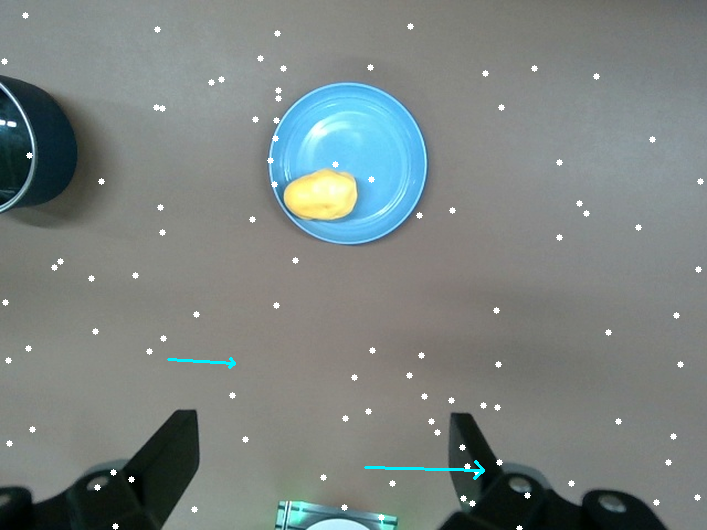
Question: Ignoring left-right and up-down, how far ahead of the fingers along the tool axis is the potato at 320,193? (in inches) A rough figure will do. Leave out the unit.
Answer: 14

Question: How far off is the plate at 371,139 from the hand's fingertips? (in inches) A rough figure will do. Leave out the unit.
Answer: 18

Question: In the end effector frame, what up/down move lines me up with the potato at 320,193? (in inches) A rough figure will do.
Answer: 4 up

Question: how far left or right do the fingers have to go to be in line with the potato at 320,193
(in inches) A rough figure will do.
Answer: 1 to the left

